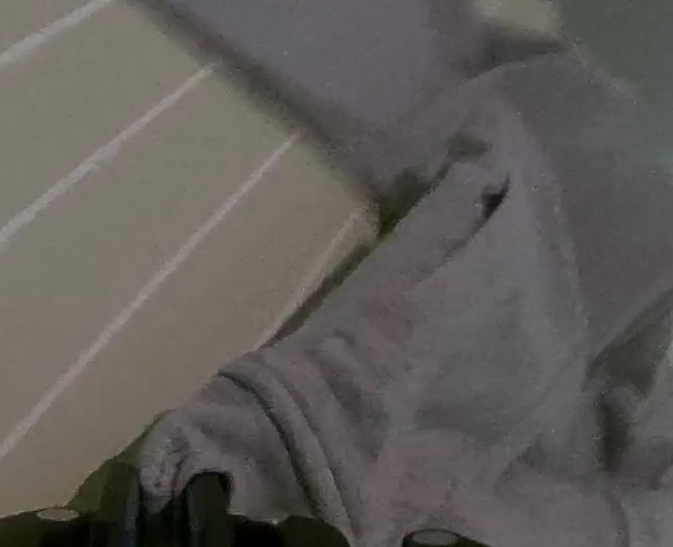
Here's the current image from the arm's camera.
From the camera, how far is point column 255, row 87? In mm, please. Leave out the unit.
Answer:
266
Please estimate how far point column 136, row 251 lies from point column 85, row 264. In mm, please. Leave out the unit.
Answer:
18
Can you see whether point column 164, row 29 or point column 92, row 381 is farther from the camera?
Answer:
point column 164, row 29
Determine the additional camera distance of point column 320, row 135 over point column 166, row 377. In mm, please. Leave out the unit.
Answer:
82
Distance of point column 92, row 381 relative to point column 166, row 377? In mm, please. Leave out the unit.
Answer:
24
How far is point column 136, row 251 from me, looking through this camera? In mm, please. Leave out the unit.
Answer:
208
